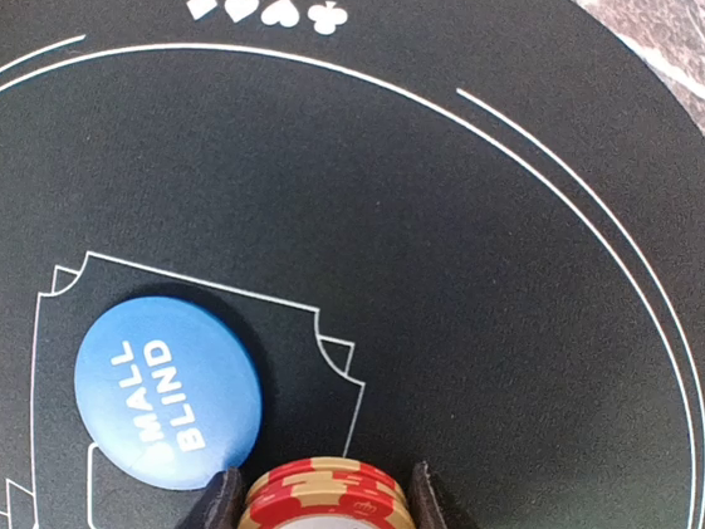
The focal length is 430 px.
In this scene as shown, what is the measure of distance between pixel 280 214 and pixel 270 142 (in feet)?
0.054

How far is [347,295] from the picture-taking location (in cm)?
9.4

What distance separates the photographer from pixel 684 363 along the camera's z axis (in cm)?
9.7

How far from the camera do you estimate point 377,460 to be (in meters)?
0.095

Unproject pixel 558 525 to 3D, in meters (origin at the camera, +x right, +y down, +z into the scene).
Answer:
(0.060, 0.073, 0.097)

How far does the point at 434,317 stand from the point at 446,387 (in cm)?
1.7

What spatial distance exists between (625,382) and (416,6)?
11.0cm

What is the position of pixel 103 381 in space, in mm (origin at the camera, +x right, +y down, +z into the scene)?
(-59, 28, 88)

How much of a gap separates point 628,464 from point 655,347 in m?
0.034

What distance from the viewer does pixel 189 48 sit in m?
0.091

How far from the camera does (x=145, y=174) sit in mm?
92

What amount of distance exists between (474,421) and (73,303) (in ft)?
0.338

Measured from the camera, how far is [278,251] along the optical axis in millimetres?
93

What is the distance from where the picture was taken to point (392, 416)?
0.311 ft

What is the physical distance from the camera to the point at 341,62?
0.093 meters

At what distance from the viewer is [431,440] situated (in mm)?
95

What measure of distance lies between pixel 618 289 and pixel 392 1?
0.091m

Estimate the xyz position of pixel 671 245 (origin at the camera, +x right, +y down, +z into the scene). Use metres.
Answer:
(0.088, -0.006, 0.096)
